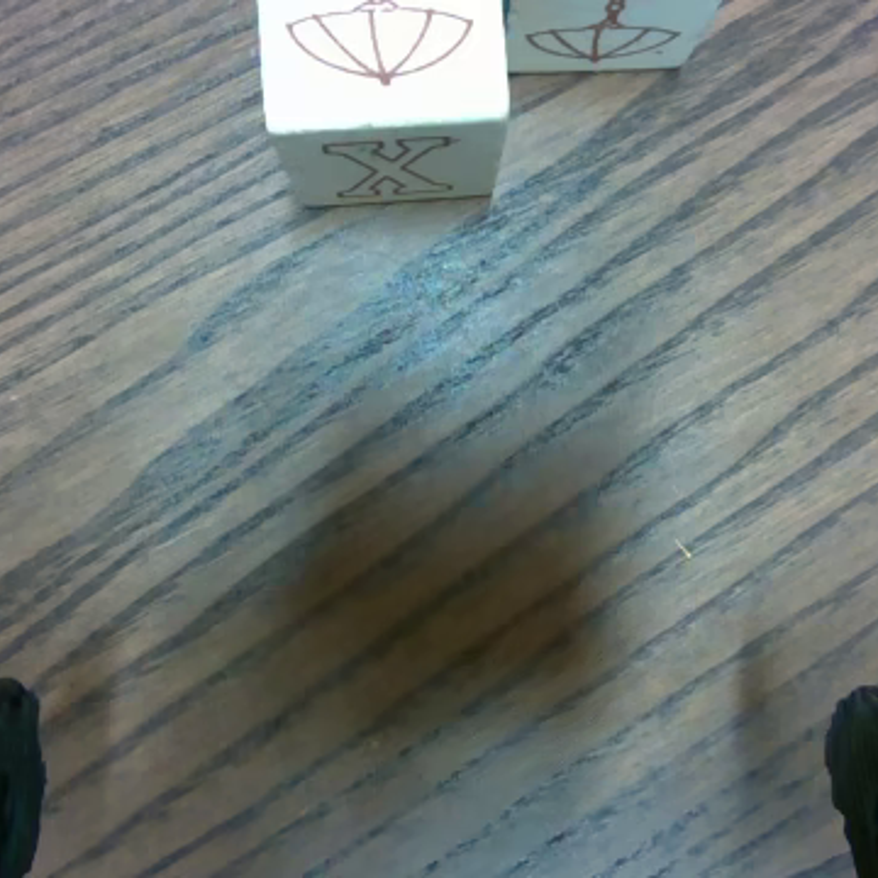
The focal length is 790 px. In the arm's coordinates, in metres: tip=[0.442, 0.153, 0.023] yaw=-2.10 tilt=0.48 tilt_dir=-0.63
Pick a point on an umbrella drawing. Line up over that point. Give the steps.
Umbrella drawing: pixel (381, 40)
Where the gripper would land: (444, 671)
Error right in the image ≈ -0.009 m
Error up in the image ≈ 0.081 m
Image right, in the arm's axes = (cos(yaw), sin(yaw)) = (cos(-2.10), sin(-2.10)) = (-0.505, -0.863)
Image up, in the arm's axes = (-sin(yaw), cos(yaw)) = (0.863, -0.505)
Move = error right · image right + error up · image up = -0.009 · (-0.505, -0.863) + 0.081 · (0.863, -0.505) = (0.074, -0.033) m
Target = tip + move = (0.442, 0.153) + (0.074, -0.033) = (0.516, 0.120) m
Distance to move = √(0.074² + (-0.033)²) = 0.081 m
Lined up before the move (within 0.02 m)? 0.081 ≥ 0.02, so no
